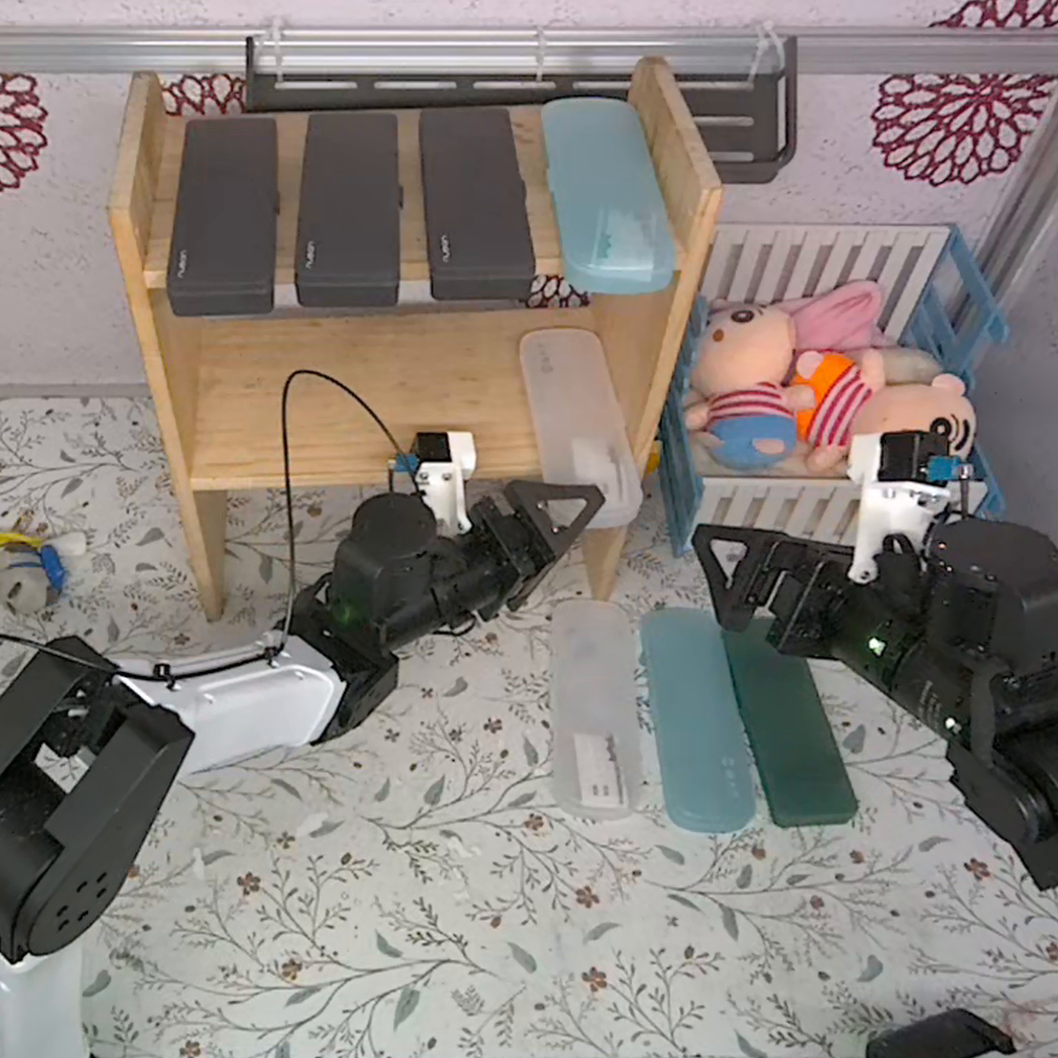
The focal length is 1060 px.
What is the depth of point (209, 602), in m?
1.023
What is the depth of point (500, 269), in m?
0.683
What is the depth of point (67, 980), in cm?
59.0
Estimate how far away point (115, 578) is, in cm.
108.4
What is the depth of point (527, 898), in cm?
87.0
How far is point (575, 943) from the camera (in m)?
0.849
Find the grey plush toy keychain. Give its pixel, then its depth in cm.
(29, 574), 101.8 cm
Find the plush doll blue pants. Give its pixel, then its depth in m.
(746, 415), 1.067 m
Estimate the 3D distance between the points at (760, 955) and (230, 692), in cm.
52.8
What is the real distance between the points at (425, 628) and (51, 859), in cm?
33.6
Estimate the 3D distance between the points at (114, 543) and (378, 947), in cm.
49.1
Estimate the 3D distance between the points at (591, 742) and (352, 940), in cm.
26.7
